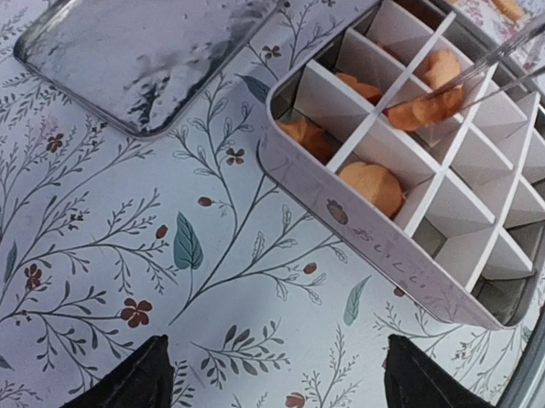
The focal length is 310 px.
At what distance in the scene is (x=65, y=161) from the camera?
17.4cm

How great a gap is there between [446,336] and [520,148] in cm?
13.2

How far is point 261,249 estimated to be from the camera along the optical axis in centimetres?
17.5

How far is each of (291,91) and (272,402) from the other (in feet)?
0.584

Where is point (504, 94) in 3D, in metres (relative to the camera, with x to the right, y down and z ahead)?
(0.161, -0.075, 0.166)

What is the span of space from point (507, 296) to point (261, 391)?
157 millimetres

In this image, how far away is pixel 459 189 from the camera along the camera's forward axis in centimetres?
14.2

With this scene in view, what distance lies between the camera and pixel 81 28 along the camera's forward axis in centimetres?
19.6

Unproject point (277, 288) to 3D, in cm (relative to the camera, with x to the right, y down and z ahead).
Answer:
(0.3, 4.8, 17.1)

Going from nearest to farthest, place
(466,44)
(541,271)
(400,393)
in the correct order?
(400,393) < (541,271) < (466,44)

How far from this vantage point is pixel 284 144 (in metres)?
0.138

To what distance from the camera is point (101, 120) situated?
0.600ft

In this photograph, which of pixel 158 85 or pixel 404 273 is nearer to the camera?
pixel 404 273

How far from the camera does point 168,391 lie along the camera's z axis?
3.44 inches

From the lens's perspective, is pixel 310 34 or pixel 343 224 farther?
pixel 310 34

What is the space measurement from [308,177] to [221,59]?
11.4 centimetres

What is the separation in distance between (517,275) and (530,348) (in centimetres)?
10.4

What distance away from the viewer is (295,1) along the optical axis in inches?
8.84

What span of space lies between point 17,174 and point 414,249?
0.811 ft

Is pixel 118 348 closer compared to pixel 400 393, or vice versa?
pixel 400 393

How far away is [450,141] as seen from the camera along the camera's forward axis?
154 millimetres

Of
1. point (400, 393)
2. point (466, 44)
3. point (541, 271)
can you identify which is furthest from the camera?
point (466, 44)

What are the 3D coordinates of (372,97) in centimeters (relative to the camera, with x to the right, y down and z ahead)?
(5.4, -5.8, 15.7)
